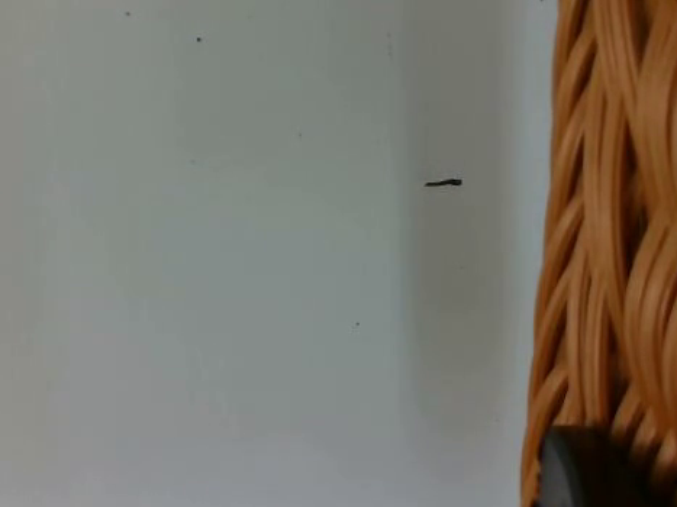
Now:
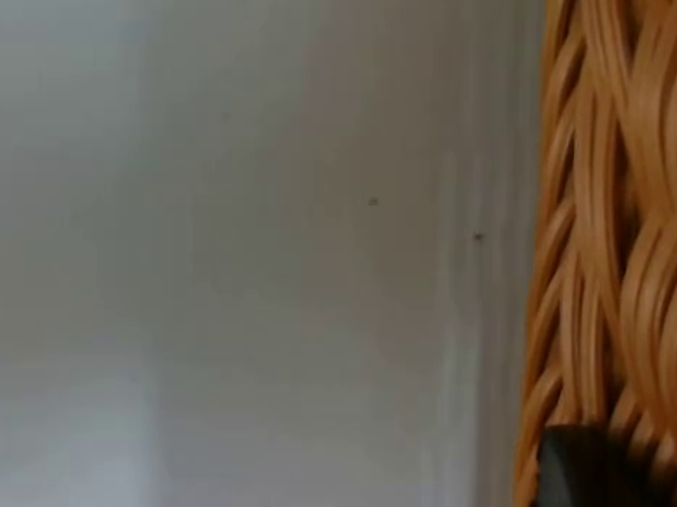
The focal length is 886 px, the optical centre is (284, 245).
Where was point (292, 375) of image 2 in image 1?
[94, 119]
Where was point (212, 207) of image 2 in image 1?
[36, 19]
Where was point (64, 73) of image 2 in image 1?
out of view
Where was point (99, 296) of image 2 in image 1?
out of view
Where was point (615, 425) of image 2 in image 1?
on the gripper
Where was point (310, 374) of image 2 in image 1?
[105, 119]
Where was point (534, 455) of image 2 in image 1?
on the gripper
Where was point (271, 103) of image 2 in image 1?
out of view
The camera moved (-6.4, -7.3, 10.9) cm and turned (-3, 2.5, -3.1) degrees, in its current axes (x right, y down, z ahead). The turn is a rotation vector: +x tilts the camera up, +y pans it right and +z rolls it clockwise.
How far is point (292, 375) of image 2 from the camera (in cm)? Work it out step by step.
Match in image 1: (94, 119)
Lens distortion: small
Corrected for the turn = (94, 119) rotated by (3, -2.5, 3.1) degrees = (60, 58)
Shift in y = 58 - 375 = -317 px
Pixels from centre = 58 - 245 = -187 px
Depth = (focal length * move down - pixels from centre * move ahead) / shift = (886 * (-7.3) - (-187) * 10.9) / (-317) = (-6467.8 - (-2038.3)) / (-317) = -4429.5 / (-317) = 14.0 cm
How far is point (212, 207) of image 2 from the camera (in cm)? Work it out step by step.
Match in image 1: (36, 19)
Lens distortion: small
Corrected for the turn = (36, 19) rotated by (3, -2.5, 3.1) degrees = (4, -49)
Shift in y = -49 - 207 = -256 px
Pixels from centre = -49 - 245 = -294 px
Depth = (focal length * move down - pixels from centre * move ahead) / shift = (886 * (-7.3) - (-294) * 10.9) / (-256) = (-6467.8 - (-3204.6)) / (-256) = -3263.2 / (-256) = 12.7 cm
